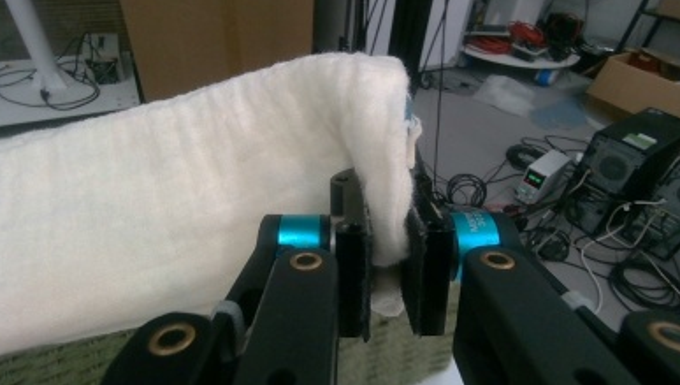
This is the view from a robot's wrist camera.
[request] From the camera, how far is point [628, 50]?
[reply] 2.35 m
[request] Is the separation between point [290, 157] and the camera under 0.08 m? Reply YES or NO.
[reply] NO
